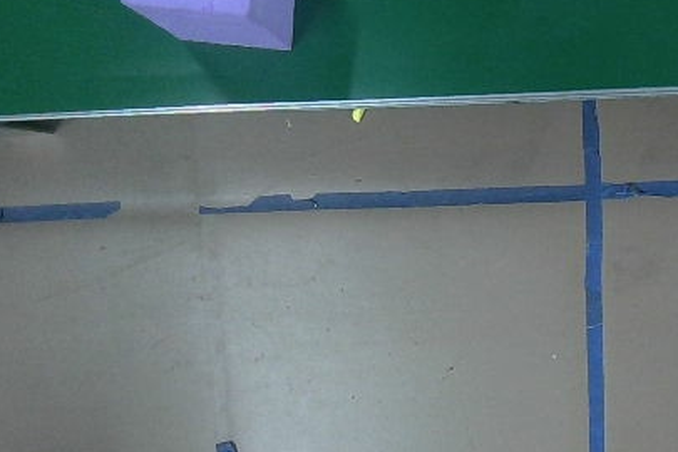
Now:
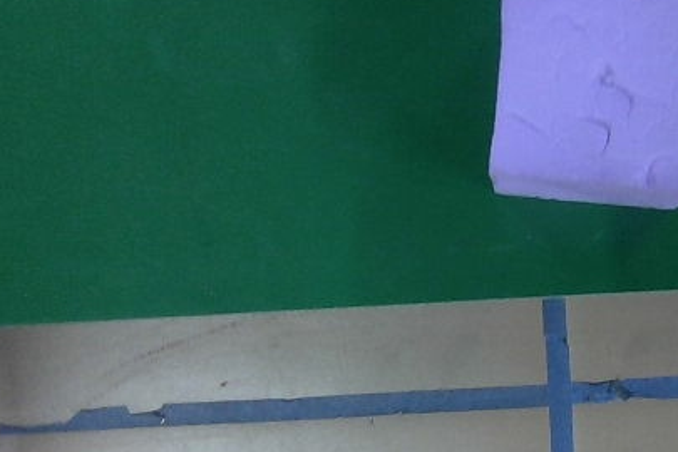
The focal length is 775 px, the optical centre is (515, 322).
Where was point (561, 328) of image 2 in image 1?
[595, 144]
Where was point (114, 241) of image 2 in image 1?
[314, 48]
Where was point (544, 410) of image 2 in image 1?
[582, 203]
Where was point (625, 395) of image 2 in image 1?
[639, 193]
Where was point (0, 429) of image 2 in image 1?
[201, 209]
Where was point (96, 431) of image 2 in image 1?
[268, 211]
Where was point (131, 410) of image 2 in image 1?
[293, 198]
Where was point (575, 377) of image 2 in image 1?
[604, 179]
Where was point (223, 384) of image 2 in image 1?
[358, 179]
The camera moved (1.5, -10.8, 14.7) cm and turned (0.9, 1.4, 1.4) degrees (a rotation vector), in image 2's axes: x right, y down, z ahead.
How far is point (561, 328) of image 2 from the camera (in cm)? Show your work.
Same point in image 1: (595, 144)
Lens distortion: small
Corrected for the turn = (595, 144) rotated by (-0.9, -1.4, -1.4) degrees = (571, 155)
Parallax in y = 155 - 328 = -173 px
Pixels from centre = 155 - 322 = -167 px
Depth = (focal length * move down - pixels from centre * move ahead) / parallax = (775 * (-10.8) - (-167) * 14.7) / (-173) = (-8370 - (-2454.9)) / (-173) = -5915.1 / (-173) = 34.2 cm
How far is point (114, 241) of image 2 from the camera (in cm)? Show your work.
Same point in image 1: (314, 48)
Lens distortion: small
Corrected for the turn = (314, 48) rotated by (-0.9, -1.4, -1.4) degrees = (288, 65)
Parallax in y = 65 - 241 = -176 px
Pixels from centre = 65 - 322 = -257 px
Depth = (focal length * move down - pixels from centre * move ahead) / parallax = (775 * (-10.8) - (-257) * 14.7) / (-176) = (-8370 - (-3777.9)) / (-176) = -4592.1 / (-176) = 26.1 cm
